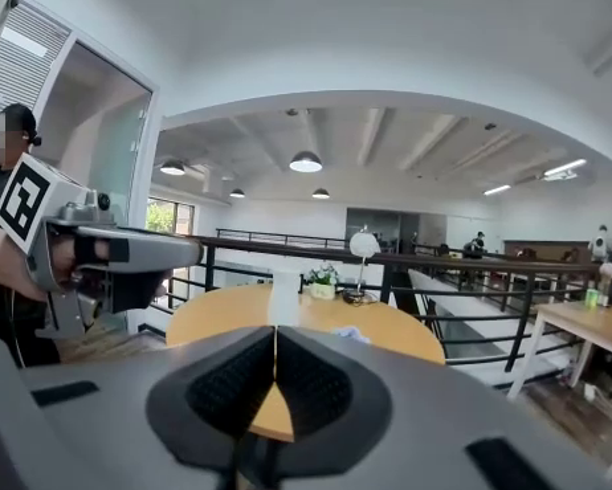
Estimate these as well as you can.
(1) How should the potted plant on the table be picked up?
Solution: Gently by its pot, kept upright.
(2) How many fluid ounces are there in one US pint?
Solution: There are 16 US fluid ounces in one US pint.
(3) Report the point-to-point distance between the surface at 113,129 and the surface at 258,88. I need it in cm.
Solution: approx. 134.5 centimeters
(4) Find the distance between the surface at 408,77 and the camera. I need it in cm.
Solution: approx. 111.5 centimeters
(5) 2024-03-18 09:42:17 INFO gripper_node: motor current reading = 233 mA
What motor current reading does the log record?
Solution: The log records a motor current reading of 233 mA.
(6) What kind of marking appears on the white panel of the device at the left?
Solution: A black and white square fiducial marker.
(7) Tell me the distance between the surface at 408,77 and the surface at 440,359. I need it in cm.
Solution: approx. 167.3 centimeters
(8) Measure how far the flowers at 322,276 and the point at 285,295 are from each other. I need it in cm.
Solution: approx. 49.5 centimeters
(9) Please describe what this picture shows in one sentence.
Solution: A wide-angle view from a gripper shows a round wooden table with a potted plant and a lamp beside a dark railing in a bright indoor space, with another hand-held gripper device at the left.
